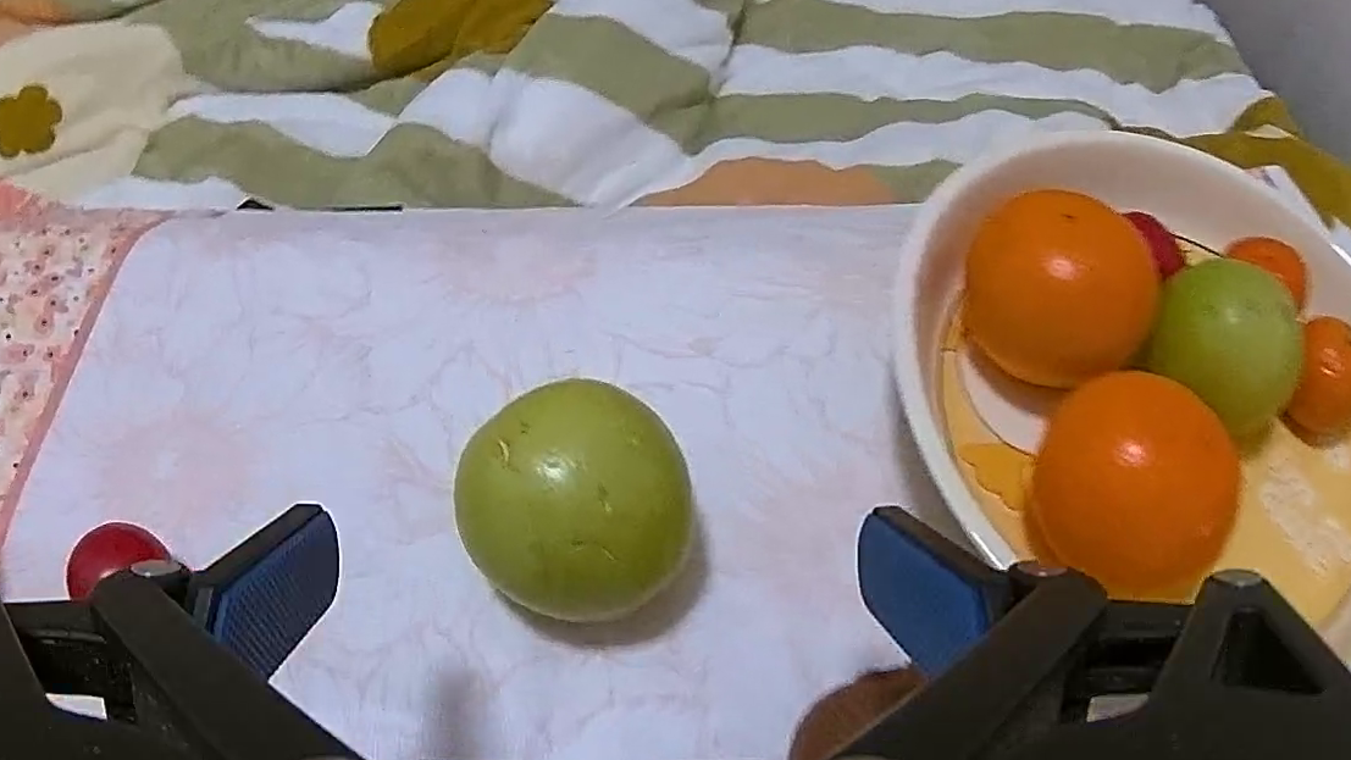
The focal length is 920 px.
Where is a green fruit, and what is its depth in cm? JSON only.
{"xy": [576, 511], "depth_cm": 19.1}
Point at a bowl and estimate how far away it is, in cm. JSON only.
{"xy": [1349, 550], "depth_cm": 19.9}
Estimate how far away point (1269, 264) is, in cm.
23.7
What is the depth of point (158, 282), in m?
0.295
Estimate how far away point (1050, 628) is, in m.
0.078
